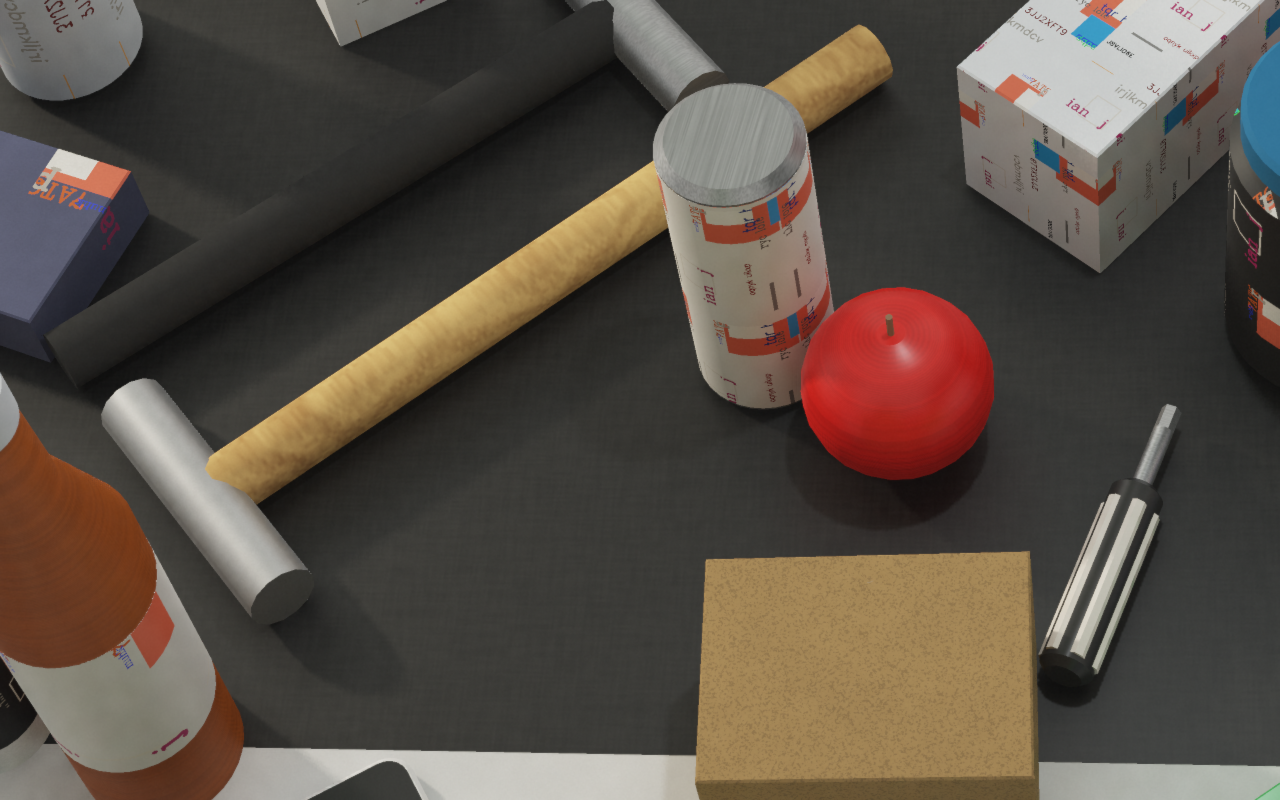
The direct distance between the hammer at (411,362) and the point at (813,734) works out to twenty-four centimetres.
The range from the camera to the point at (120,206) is one hundred twenty-one centimetres.
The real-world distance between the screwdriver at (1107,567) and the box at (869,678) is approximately eleven centimetres.
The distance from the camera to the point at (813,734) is ninety-nine centimetres.
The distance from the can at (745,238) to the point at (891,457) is ten centimetres.
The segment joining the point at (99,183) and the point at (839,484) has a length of thirty-two centimetres.
